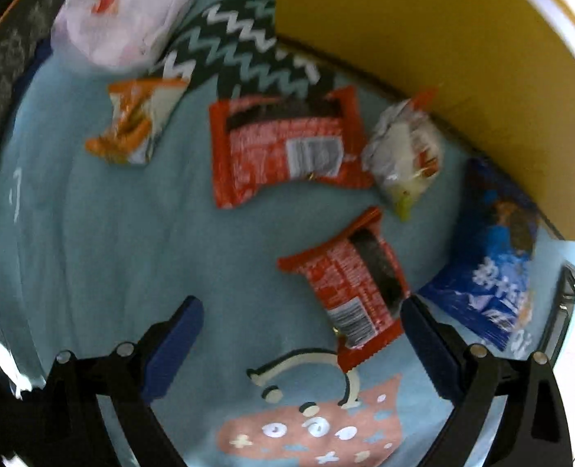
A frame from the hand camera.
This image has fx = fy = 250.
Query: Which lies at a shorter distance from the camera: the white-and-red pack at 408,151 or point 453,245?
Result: the white-and-red pack at 408,151
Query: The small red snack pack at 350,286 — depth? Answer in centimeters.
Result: 11.7 centimeters
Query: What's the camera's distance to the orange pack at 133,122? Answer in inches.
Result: 4.5 inches
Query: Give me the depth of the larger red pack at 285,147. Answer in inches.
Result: 4.7 inches
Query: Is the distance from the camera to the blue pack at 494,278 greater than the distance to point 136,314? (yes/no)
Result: no
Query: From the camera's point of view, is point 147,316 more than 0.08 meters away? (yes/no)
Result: yes
